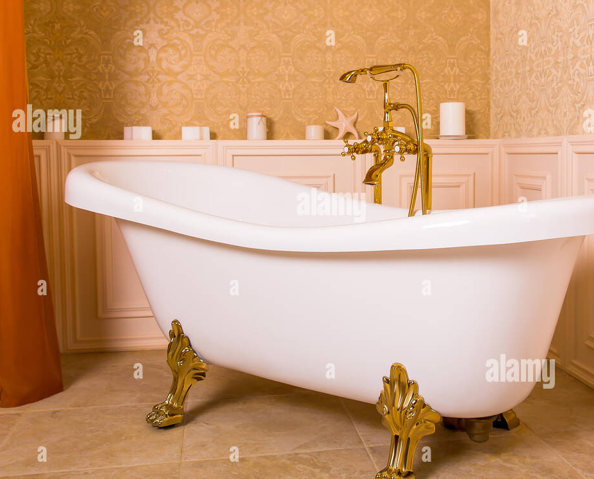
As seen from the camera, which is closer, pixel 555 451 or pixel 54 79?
pixel 555 451

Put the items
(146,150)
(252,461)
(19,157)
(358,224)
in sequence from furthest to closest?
(146,150)
(19,157)
(252,461)
(358,224)

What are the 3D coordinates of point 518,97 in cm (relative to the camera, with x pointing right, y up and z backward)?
(85, 54, -262)

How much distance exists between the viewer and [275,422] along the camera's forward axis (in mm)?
1944

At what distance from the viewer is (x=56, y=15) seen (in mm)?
2662

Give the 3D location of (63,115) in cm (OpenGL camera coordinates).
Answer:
(-88, 47, -268)

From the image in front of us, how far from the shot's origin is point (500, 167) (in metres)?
2.77

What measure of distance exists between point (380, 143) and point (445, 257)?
2.00 ft

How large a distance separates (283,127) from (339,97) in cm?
26

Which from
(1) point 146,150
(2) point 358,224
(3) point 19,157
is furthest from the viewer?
(1) point 146,150

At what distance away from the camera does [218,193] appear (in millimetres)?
2367

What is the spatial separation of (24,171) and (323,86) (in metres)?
1.21

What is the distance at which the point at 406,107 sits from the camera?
6.08 feet

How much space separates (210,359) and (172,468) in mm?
315

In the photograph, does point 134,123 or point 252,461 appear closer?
point 252,461

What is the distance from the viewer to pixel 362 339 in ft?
5.00

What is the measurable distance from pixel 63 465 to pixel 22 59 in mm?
1170

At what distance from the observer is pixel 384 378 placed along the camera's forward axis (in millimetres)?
1514

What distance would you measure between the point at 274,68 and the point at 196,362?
1.36 metres

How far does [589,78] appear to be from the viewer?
209cm

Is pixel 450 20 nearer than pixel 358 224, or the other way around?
pixel 358 224

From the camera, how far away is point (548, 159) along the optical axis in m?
2.37

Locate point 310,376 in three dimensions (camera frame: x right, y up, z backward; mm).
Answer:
(32, -323, -1646)
